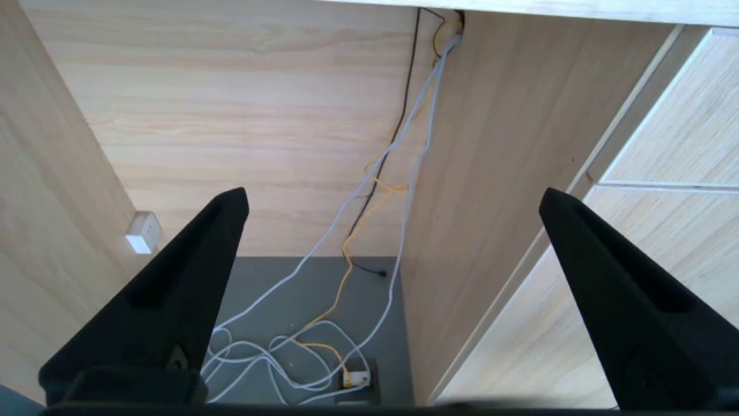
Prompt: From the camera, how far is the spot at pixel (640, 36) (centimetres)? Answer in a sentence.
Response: From where the picture was taken, the spot at pixel (640, 36) is about 27.3 centimetres away.

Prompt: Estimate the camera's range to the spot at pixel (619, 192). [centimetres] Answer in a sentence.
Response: From the lens, the spot at pixel (619, 192) is about 35.1 centimetres away.

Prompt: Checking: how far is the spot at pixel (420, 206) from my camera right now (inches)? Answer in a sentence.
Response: Along the camera's viewing axis, the spot at pixel (420, 206) is 35.2 inches out.

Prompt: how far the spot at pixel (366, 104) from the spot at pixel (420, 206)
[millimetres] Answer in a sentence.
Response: distance from the spot at pixel (366, 104) to the spot at pixel (420, 206) is roughly 266 millimetres

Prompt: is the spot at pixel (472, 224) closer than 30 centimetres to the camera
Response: No

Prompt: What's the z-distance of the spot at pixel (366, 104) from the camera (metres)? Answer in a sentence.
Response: From the lens, the spot at pixel (366, 104) is about 0.781 metres away.

